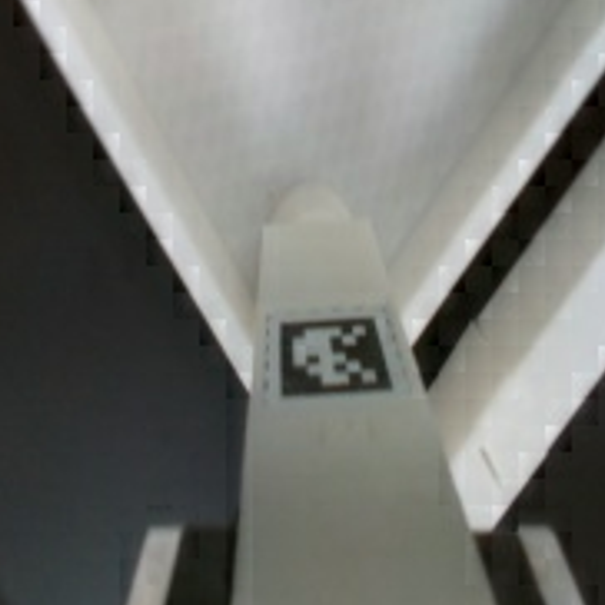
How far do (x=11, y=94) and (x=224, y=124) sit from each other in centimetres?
6.6

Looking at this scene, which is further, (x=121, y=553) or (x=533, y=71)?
(x=121, y=553)

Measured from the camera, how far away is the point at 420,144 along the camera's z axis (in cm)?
17.5

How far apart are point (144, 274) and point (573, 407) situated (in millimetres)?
142

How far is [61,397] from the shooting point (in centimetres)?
18.6

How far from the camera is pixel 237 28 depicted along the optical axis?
0.17 m

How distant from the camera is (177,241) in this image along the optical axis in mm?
147

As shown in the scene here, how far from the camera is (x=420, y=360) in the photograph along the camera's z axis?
19.2 centimetres

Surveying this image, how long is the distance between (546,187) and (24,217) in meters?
0.18

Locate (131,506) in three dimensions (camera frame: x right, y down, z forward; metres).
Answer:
(-0.063, 0.042, 0.195)

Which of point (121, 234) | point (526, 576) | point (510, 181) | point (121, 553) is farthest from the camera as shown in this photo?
point (121, 553)

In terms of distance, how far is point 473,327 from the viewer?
0.616 feet

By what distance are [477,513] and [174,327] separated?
0.352 feet

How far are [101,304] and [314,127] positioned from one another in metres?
0.08

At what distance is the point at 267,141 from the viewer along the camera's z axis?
17.2cm

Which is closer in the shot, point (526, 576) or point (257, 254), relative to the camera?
point (526, 576)

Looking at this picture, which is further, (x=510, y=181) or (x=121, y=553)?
(x=121, y=553)

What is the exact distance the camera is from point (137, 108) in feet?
0.53

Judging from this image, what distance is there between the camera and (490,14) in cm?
17.0

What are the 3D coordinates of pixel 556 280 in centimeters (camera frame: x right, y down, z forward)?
(8.1, -0.4, 16.7)

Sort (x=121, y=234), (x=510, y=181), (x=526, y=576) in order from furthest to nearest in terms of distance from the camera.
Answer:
(x=121, y=234) > (x=510, y=181) > (x=526, y=576)

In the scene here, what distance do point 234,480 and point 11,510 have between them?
0.08 metres

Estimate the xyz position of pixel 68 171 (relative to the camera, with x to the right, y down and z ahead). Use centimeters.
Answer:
(-7.6, -2.4, 17.2)
